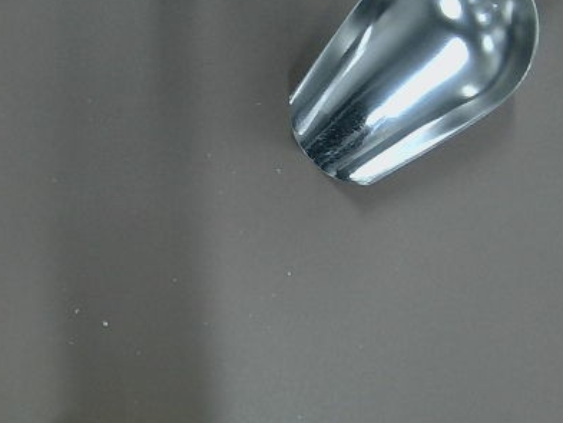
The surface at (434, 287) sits 0.404m from the camera.
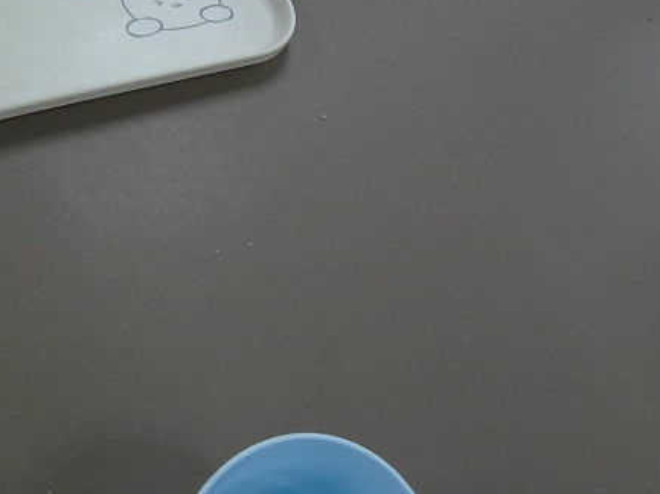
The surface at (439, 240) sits 0.354m from the camera.
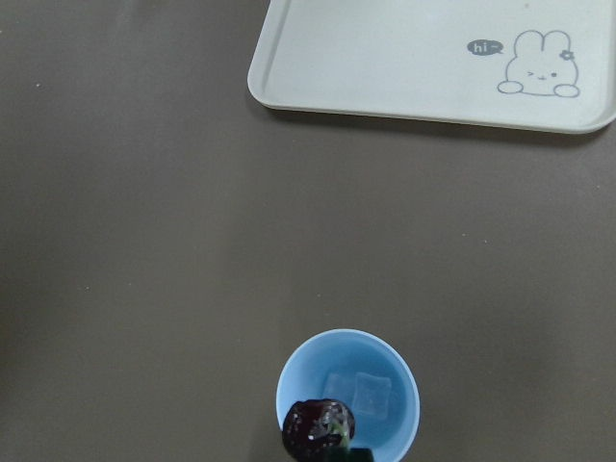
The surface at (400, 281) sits 0.331m from the camera.
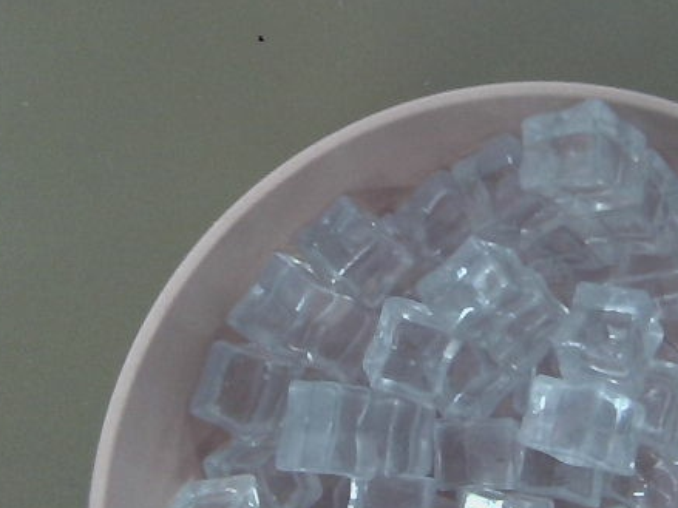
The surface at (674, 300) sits 0.183m from the camera.
